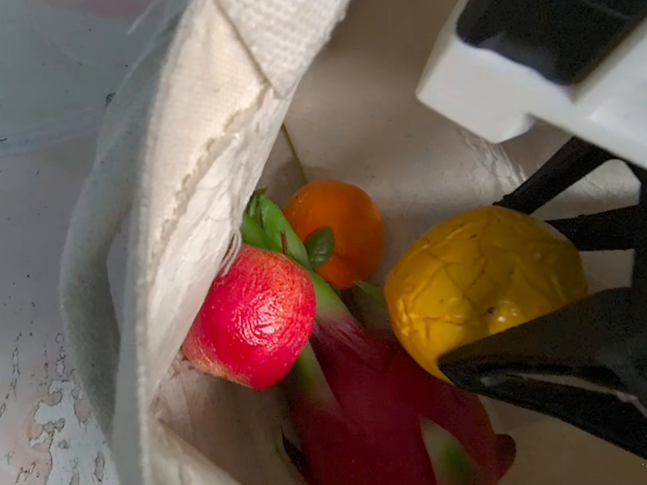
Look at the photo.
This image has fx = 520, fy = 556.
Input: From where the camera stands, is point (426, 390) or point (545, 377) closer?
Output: It's point (545, 377).
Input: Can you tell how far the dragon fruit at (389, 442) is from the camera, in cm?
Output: I'd say 21.9 centimetres.
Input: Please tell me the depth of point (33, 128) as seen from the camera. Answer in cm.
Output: Roughly 30.0 centimetres.
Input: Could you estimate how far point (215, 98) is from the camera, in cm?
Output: It's roughly 9.2 centimetres from the lens.
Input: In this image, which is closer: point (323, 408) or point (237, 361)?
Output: Point (237, 361) is in front.
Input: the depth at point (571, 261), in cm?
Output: 19.4 centimetres or so.
